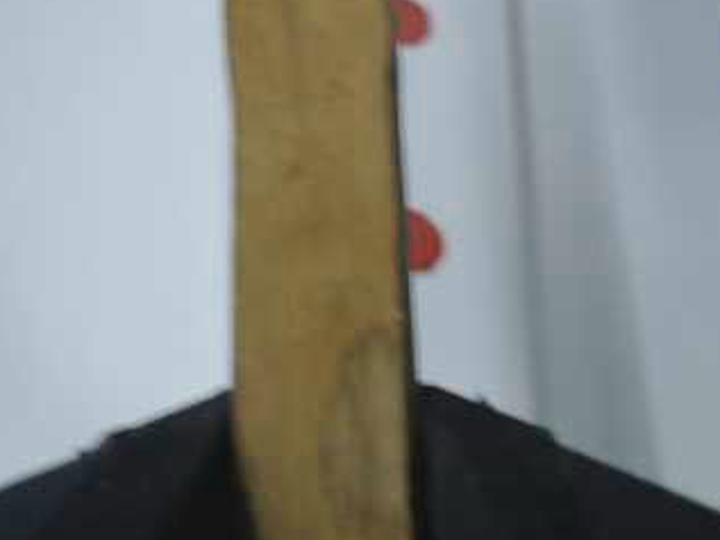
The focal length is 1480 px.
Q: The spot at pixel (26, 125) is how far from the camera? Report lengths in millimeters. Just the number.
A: 331
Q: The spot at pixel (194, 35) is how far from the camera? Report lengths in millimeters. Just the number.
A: 355
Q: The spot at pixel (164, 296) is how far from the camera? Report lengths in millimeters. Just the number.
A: 323
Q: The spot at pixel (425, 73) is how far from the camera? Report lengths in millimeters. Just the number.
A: 362
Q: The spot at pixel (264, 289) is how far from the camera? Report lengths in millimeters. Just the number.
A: 134
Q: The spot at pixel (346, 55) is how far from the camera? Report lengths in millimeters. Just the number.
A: 139
